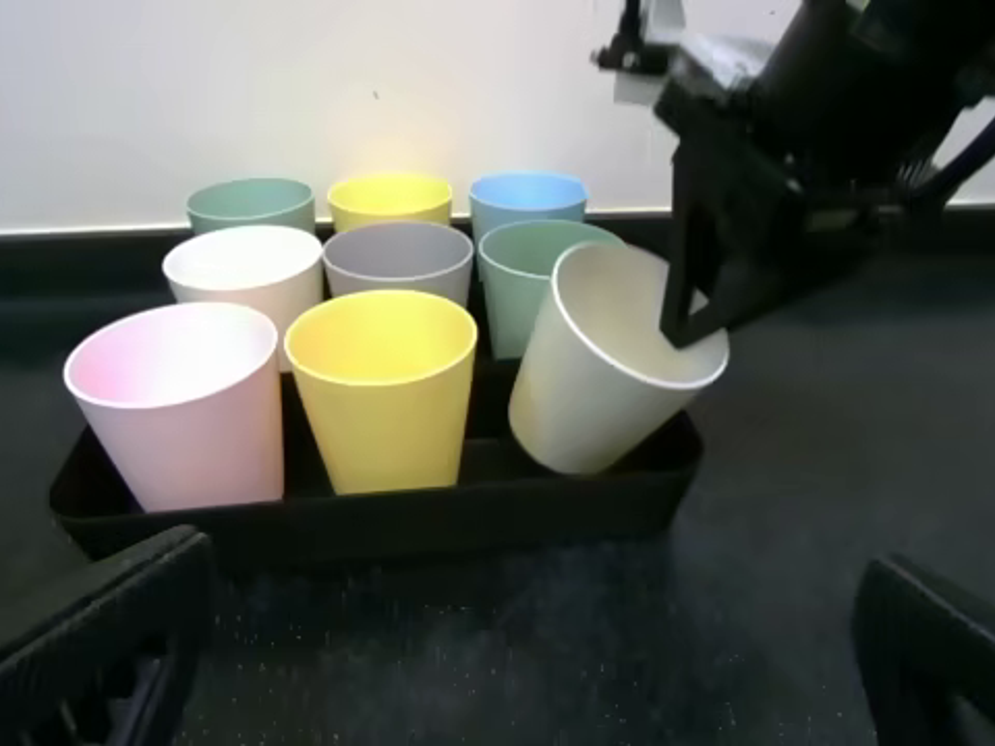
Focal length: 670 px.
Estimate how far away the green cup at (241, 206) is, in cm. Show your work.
Physical span ≈ 8.0 cm
Edge pixels: (187, 207), (313, 205)
Span in pixels = sqrt((313 - 187)^2 + (207 - 205)^2) = 126 px
Depth = focal length * physical span / span in pixels = 670 * 8.0 / 126 = 42.5 cm
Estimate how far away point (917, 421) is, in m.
0.399
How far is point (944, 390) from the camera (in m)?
0.432
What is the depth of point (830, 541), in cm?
31.2
